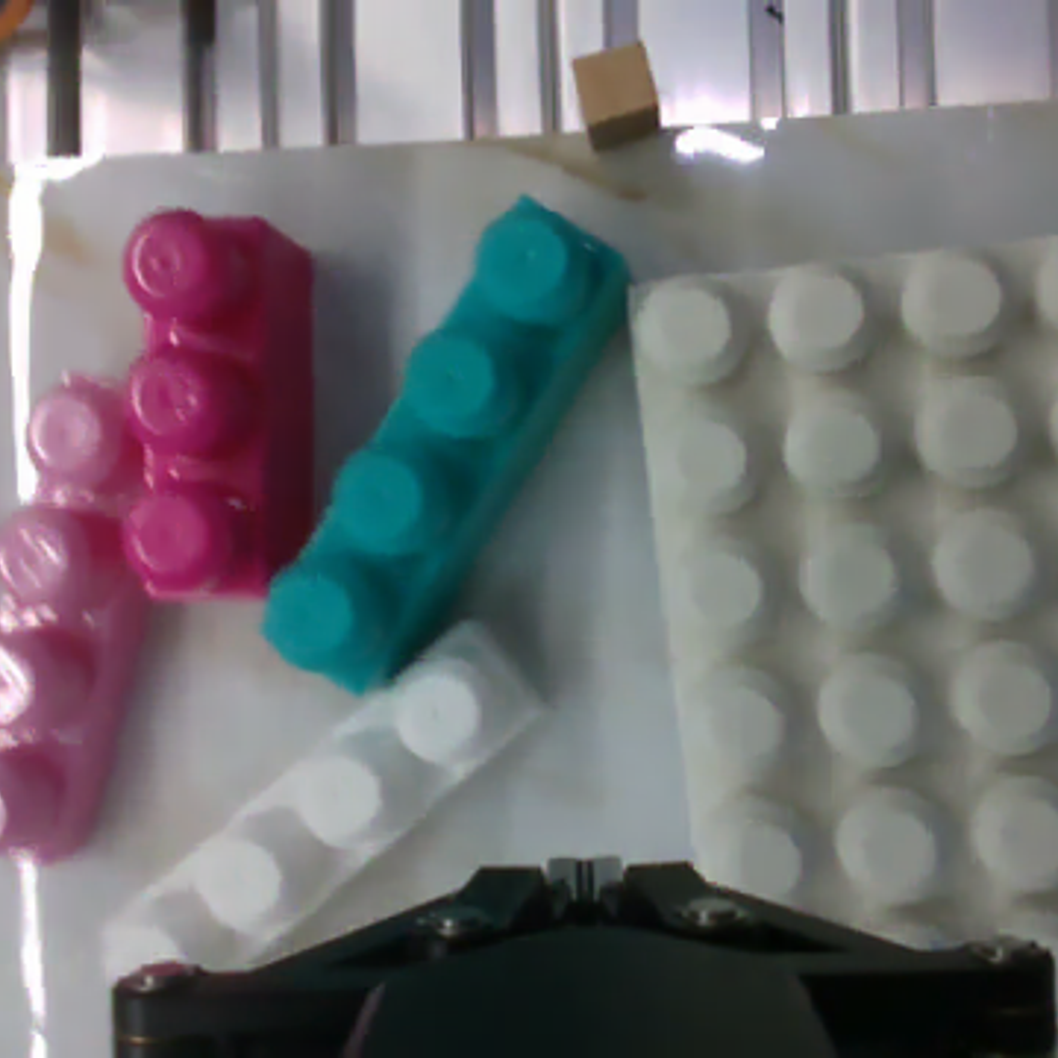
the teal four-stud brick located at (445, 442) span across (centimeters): 4
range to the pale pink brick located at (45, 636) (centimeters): 34
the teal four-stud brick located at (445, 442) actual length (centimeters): 12
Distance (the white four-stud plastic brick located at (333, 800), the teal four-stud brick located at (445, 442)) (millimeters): 93
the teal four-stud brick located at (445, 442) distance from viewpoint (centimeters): 32
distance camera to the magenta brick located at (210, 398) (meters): 0.31
